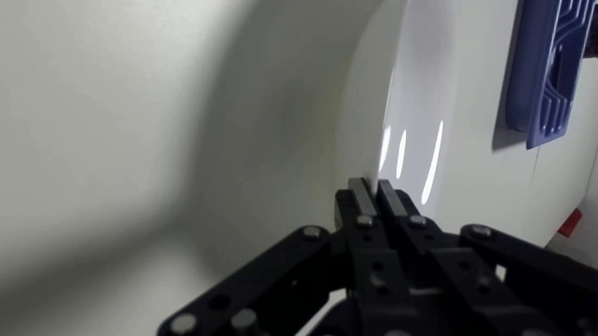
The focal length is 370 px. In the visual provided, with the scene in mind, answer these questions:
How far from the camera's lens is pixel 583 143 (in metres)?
1.341

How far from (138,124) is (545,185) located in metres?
1.028

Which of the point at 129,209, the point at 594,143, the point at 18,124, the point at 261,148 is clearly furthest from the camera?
the point at 594,143

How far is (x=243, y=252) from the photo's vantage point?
0.687 feet

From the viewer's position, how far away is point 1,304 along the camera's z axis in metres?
0.131

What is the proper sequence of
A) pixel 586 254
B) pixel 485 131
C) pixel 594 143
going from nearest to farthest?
pixel 485 131, pixel 594 143, pixel 586 254

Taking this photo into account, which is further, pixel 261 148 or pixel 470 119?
pixel 470 119

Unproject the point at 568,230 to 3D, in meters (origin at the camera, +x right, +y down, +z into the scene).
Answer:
(1.102, 0.253, 1.523)

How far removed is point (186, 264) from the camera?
18.3 cm

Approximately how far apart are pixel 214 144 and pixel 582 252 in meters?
2.235

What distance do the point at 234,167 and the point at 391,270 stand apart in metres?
0.115

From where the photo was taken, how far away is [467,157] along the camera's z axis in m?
0.457

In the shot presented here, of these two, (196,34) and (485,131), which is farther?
(485,131)

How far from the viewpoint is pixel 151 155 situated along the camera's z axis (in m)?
0.156

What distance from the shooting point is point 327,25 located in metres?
0.221

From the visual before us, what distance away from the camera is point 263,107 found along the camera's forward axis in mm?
198

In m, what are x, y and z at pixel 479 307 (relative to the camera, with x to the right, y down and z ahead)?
(0.039, 0.030, 0.081)

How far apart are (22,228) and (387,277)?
0.125 m

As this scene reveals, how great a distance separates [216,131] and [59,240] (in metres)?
0.077

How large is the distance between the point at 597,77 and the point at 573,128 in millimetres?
364

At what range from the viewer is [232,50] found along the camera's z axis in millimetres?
175

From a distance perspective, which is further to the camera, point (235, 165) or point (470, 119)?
point (470, 119)

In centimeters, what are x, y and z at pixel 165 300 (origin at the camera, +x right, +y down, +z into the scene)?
(-6.3, 6.3, 17.8)
